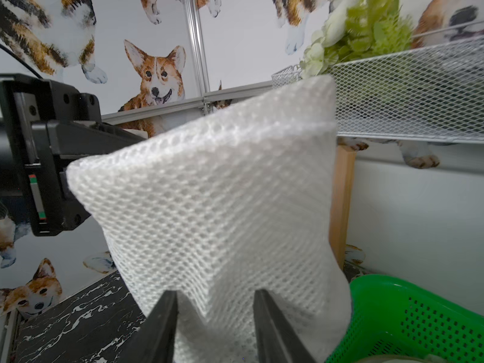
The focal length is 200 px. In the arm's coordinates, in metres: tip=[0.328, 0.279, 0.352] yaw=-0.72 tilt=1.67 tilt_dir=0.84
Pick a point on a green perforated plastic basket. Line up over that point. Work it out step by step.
Green perforated plastic basket: pixel (404, 322)
Where the gripper would land: (217, 299)
Error right in the picture ≈ 0.285 m
Error up in the picture ≈ 0.180 m (measured in the arm's xy plane; from this camera angle, the point appears below the landing spot)
Picture right, in the arm's axes = (cos(yaw), sin(yaw)) = (cos(-0.72), sin(-0.72)) = (0.752, -0.659)
Picture up, in the arm's axes = (-sin(yaw), cos(yaw)) = (0.659, 0.752)
Move = error right × picture right + error up × picture up = 0.285 × (0.752, -0.659) + 0.180 × (0.659, 0.752) = (0.333, -0.052) m
New position = tip + move = (0.328, 0.279) + (0.333, -0.052) = (0.661, 0.227) m
Length of the move = √(0.333² + (-0.052)²) = 0.337 m
Lined up before the move (within 0.02 m)? 0.337 ≥ 0.02, so no
